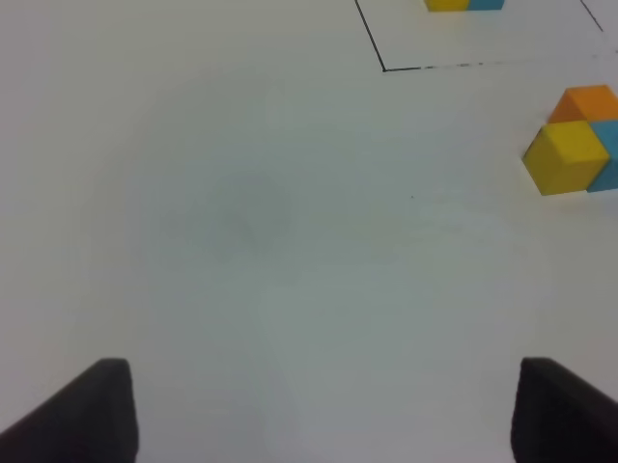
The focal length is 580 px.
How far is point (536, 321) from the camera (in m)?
0.40
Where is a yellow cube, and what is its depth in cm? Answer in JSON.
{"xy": [565, 158], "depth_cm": 43.5}
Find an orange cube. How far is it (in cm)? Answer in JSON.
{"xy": [593, 103], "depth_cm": 45.5}
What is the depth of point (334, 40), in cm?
54.6
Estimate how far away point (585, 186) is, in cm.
46.3
